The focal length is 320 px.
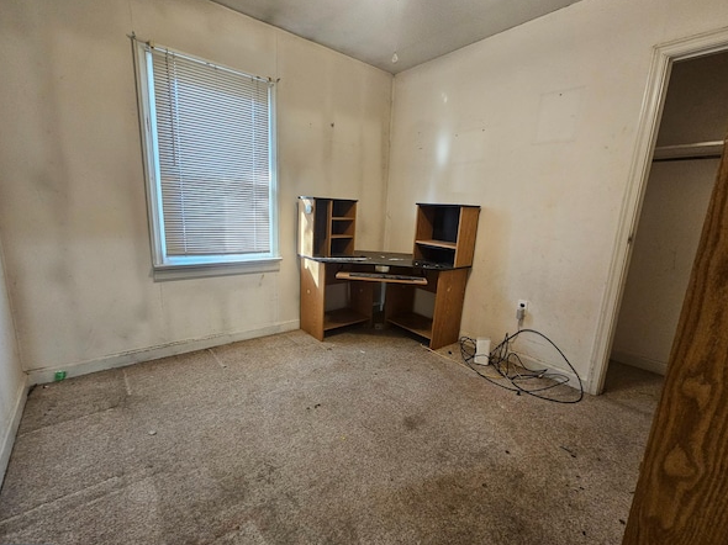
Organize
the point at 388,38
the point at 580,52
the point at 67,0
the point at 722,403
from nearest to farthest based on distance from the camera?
the point at 722,403, the point at 67,0, the point at 580,52, the point at 388,38

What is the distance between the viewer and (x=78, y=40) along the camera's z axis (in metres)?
2.05

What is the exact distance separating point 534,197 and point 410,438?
2066 millimetres

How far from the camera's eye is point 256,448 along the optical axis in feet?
5.61

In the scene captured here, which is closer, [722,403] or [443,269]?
[722,403]

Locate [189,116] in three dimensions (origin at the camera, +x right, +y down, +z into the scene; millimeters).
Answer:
(-1362, -1210, 2504)

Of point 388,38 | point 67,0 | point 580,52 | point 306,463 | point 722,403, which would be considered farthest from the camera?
point 388,38

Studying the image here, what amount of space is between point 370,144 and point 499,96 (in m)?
1.36

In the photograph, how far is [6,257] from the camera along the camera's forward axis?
1956mm

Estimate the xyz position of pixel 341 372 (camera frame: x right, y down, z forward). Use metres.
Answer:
(-0.19, 0.80, 2.56)

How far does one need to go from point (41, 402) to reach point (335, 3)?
3.38 metres

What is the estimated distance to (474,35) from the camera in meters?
2.83

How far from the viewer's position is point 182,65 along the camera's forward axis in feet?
7.98

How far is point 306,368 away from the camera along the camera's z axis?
8.55 ft

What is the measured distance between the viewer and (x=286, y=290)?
130 inches

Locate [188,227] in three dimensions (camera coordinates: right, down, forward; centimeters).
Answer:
(-145, -37, 262)

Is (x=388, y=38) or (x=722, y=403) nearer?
(x=722, y=403)

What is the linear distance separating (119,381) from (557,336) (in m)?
3.32

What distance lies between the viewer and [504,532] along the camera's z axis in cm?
133

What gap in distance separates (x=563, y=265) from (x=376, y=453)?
77.0 inches

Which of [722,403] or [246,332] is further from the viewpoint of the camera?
[246,332]

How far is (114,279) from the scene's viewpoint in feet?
7.69

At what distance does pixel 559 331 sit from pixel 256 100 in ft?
10.4
